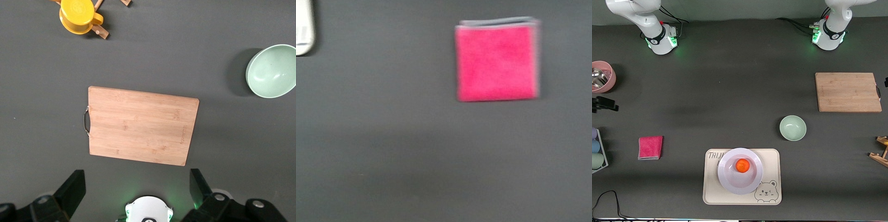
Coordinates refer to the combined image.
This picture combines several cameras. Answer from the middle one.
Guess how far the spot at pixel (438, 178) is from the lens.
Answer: 55.5 cm
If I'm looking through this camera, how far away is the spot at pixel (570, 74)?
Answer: 48.4 cm
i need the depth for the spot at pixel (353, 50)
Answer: 54.7 cm
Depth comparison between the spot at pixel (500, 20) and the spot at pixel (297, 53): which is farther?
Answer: the spot at pixel (297, 53)
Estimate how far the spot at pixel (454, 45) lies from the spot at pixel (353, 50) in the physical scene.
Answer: 16.9 cm
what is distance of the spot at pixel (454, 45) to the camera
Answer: 51.2 cm
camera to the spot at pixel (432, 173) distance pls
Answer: 55.5 cm
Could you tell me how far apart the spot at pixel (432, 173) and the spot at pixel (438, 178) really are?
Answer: 1.4 cm
